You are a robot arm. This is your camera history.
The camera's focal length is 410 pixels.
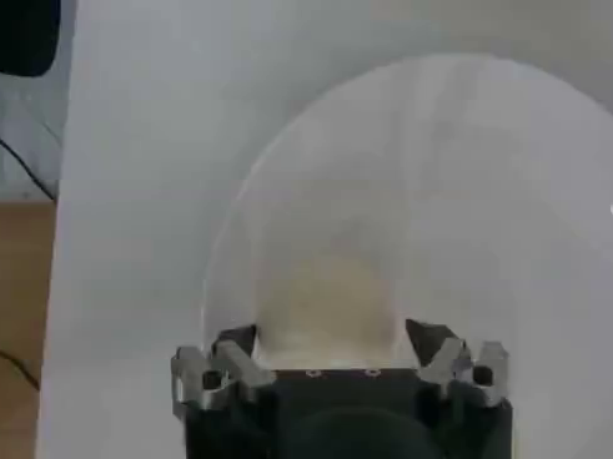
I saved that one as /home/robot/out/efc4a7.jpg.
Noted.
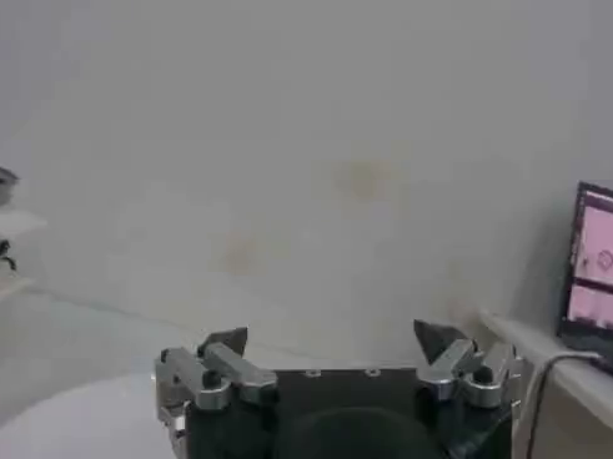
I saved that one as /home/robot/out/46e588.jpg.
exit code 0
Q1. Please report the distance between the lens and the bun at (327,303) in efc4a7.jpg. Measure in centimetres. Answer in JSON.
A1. {"estimate_cm": 24}

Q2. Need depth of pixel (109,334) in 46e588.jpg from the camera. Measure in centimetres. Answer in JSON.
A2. {"estimate_cm": 60}

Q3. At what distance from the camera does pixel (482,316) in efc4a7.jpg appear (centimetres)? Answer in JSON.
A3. {"estimate_cm": 26}

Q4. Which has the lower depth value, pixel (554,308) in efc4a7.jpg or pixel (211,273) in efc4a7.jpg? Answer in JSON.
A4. {"estimate": "pixel (211,273) in efc4a7.jpg"}

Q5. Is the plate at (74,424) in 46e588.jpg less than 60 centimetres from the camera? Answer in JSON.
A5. {"estimate": true}

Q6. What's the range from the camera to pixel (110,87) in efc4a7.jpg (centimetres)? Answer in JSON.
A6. {"estimate_cm": 23}

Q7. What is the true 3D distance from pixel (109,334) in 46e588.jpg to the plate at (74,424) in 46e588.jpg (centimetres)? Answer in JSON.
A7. {"estimate_cm": 23}

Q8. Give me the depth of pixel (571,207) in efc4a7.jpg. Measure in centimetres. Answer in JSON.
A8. {"estimate_cm": 26}

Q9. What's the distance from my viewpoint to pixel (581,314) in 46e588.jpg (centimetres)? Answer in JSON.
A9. {"estimate_cm": 61}

